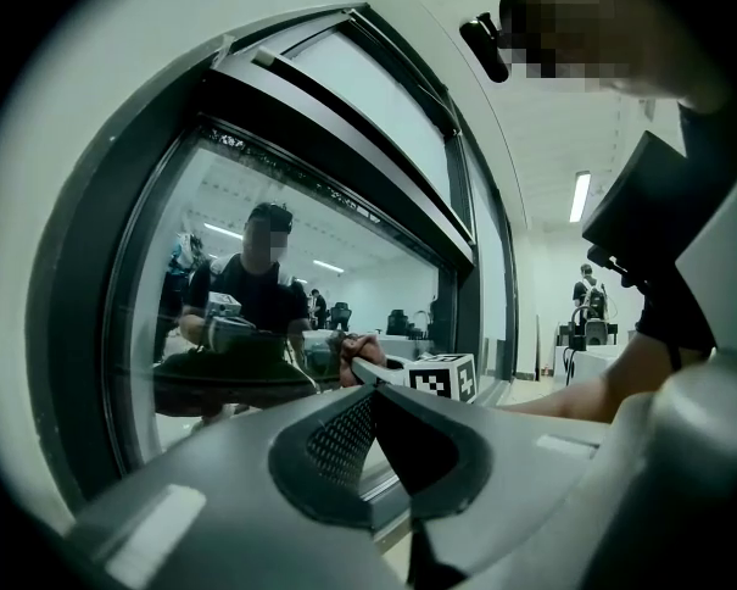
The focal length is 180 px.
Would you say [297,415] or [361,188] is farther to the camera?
[361,188]

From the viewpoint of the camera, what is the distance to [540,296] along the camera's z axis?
220.5 centimetres

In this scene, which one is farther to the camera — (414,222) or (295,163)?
(414,222)

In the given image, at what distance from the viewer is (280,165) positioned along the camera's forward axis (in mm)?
296

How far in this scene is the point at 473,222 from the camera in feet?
2.329

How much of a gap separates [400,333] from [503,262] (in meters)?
2.123

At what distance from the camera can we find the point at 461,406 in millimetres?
71

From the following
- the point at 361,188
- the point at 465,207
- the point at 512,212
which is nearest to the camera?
the point at 361,188

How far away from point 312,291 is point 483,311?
2.209ft

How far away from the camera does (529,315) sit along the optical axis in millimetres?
2114

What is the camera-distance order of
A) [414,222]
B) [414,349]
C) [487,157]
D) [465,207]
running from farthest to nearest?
[487,157], [465,207], [414,349], [414,222]

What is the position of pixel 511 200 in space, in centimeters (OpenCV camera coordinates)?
(219.2, -147.9, 222.1)

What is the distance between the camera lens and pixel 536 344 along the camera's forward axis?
1.978m

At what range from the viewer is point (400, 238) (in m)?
0.536

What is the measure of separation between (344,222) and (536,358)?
119.43 inches

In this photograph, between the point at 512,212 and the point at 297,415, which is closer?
the point at 297,415

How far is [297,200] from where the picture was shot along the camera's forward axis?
343 millimetres

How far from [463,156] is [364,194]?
82.2 cm

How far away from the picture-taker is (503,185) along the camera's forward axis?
2.008m

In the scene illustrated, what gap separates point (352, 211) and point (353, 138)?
0.552 ft

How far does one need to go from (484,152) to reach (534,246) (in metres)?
1.846

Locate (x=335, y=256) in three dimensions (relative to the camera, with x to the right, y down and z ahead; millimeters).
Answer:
(-74, -86, 404)

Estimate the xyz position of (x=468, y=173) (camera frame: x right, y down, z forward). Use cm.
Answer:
(50.1, -62.0, 76.2)
